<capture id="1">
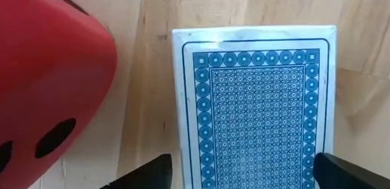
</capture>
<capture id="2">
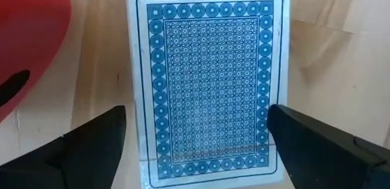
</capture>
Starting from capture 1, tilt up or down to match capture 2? Down
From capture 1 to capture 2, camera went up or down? Down
